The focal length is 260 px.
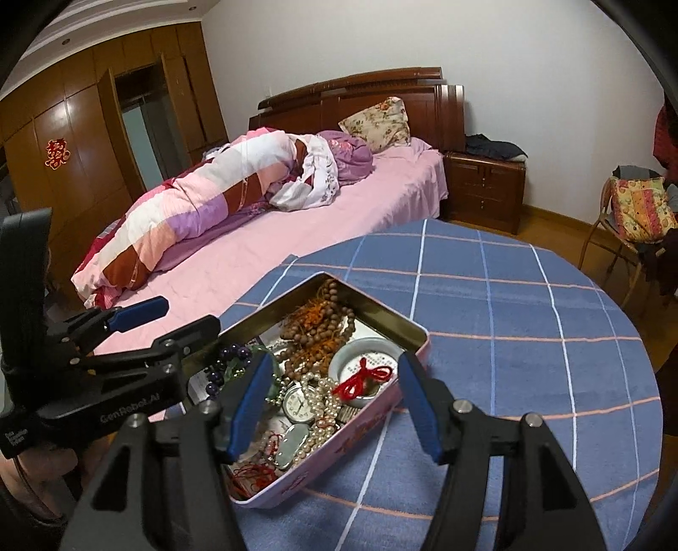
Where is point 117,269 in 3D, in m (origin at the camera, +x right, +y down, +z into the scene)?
(-0.740, -0.068, 0.677)

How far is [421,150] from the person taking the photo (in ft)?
4.56

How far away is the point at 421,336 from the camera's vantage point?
0.690 feet

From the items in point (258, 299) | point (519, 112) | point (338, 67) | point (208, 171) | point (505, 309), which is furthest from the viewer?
point (338, 67)

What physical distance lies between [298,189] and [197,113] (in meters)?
2.53

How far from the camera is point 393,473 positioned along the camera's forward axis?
0.518 ft

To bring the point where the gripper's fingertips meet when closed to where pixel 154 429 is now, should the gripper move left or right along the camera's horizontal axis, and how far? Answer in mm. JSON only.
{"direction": "left", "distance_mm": 58}

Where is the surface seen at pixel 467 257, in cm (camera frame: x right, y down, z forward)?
(19.0, -4.3, 32.2)

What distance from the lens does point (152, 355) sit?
4.38 inches

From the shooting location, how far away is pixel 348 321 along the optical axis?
10.96 inches

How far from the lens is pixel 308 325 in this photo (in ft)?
0.88

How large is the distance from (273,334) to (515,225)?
1682 mm

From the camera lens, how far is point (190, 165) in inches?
93.92

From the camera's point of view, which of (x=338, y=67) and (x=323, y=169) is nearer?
(x=323, y=169)

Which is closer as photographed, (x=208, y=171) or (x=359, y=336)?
(x=359, y=336)

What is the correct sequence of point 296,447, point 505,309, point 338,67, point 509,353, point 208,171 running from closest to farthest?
point 296,447, point 509,353, point 505,309, point 208,171, point 338,67

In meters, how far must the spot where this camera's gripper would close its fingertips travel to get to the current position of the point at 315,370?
0.11

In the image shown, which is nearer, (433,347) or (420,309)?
(433,347)

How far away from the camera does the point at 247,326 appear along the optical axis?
25.3cm

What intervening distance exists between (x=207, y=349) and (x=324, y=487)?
0.17 m

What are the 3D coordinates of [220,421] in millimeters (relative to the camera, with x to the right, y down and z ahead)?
(-34, 41, 69)

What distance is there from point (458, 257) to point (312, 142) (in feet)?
3.36

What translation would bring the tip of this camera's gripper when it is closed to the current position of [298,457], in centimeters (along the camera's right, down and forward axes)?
(-2.7, 9.8, 4.7)

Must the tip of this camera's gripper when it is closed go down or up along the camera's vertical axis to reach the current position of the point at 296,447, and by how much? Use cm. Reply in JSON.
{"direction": "down", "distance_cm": 9.3}

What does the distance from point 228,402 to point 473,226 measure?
1.76m

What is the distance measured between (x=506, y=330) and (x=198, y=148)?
3228mm

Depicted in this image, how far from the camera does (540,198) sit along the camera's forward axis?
1384 millimetres
